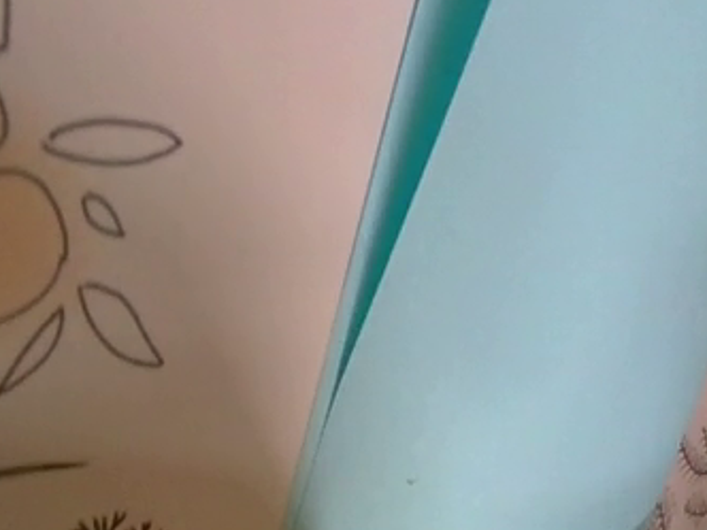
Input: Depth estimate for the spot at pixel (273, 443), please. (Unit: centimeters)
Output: 8.2 cm
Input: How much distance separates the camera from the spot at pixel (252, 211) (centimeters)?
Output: 7.3 cm
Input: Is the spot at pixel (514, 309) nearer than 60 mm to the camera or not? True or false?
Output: false
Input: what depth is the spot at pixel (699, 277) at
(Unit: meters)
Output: 0.148 m
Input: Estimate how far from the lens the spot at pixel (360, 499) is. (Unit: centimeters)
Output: 9.4 cm
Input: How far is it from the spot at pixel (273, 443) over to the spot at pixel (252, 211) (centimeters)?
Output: 2.4 cm
